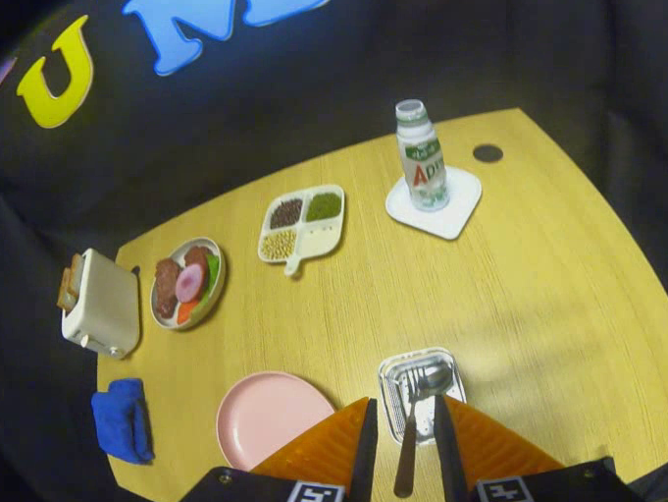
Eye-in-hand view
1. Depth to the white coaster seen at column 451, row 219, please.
0.420 m
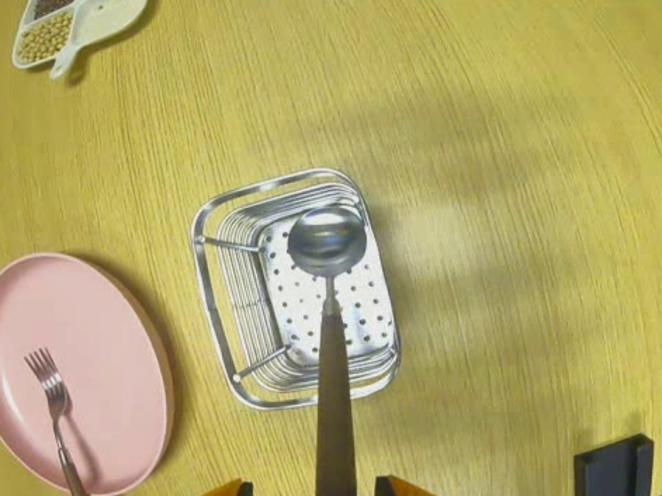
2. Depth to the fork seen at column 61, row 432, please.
0.288 m
